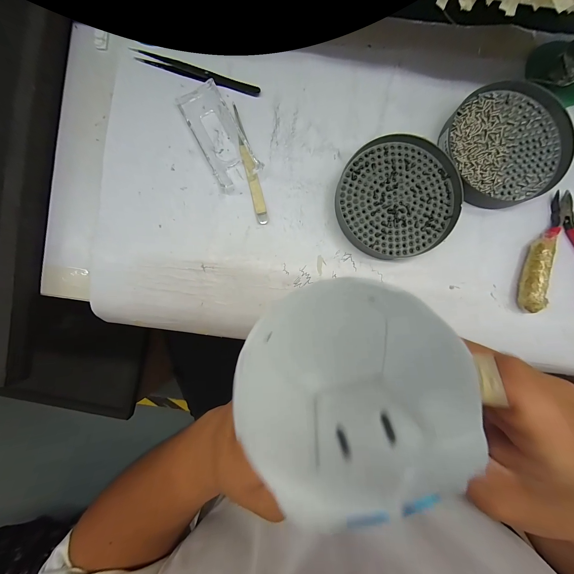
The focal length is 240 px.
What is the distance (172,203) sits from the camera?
9.77 inches

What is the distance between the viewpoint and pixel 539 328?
24.0 cm

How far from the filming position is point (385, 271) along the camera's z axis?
0.794 ft

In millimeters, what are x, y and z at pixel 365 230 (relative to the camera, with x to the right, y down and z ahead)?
(76, -54, 234)

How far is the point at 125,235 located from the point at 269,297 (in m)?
0.160

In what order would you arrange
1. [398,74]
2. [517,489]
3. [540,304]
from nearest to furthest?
[517,489], [540,304], [398,74]

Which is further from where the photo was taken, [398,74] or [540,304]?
[398,74]

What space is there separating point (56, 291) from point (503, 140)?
47.7 cm

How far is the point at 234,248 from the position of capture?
0.793ft

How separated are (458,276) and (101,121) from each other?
1.320 ft

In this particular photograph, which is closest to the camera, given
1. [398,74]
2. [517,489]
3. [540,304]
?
[517,489]

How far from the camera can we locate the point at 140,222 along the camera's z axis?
0.799 feet

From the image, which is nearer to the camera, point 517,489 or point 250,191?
point 517,489

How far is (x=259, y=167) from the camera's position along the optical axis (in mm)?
245

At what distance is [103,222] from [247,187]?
15.0 centimetres

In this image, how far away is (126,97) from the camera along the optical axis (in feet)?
0.832

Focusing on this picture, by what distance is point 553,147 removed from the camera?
23.4 centimetres

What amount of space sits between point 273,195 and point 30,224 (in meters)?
0.238

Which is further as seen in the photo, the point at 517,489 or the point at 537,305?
the point at 537,305

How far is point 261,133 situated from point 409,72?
16.1cm

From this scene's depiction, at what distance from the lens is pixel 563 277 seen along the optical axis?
0.790 ft

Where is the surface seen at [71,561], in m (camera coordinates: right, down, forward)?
(-0.182, 0.232, 0.205)

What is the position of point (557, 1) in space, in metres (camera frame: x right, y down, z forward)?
(0.185, -0.196, 0.166)
